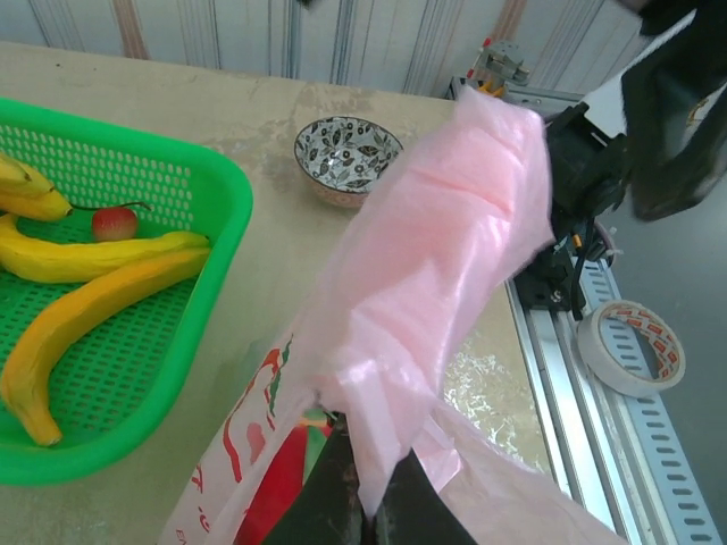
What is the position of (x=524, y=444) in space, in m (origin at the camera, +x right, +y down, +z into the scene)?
(0.139, 0.148, 0.371)

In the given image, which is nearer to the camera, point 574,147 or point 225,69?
point 574,147

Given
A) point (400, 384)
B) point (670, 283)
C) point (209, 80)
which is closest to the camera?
point (400, 384)

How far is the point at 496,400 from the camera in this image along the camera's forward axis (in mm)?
391

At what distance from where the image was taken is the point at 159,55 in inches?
25.22

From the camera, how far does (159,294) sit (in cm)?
38.9

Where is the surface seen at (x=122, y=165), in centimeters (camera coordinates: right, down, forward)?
(-20.5, -9.0, 38.1)

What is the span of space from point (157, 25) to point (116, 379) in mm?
510

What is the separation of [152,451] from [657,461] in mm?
417

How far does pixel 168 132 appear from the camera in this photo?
51.7 cm

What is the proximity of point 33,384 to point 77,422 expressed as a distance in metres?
0.04

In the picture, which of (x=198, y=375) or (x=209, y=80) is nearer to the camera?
(x=198, y=375)

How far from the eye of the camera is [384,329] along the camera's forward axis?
86mm

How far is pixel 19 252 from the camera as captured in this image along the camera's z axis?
352 millimetres

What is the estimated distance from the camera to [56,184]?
15.82 inches

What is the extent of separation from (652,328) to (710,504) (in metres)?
0.16

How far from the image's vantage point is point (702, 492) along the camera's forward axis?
377 millimetres
